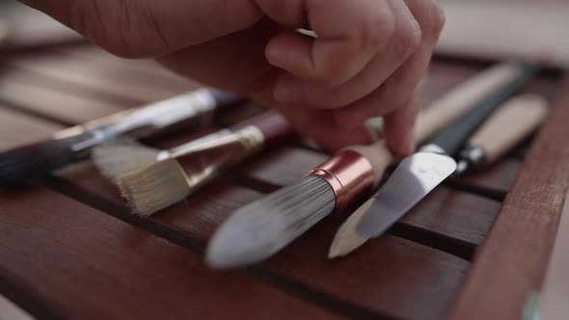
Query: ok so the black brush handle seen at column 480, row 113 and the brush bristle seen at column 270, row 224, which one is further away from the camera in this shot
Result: I'd go with the black brush handle.
